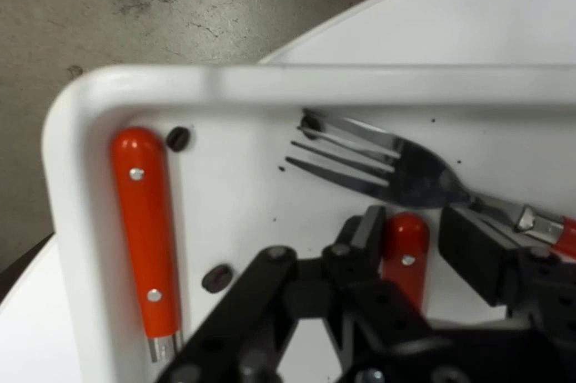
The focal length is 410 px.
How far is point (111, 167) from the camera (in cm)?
14.5
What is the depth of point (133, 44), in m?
0.87
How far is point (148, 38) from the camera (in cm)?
86.5
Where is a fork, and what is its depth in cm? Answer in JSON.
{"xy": [424, 175], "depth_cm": 15.3}
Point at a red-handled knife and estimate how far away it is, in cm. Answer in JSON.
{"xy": [144, 234], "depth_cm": 15.0}
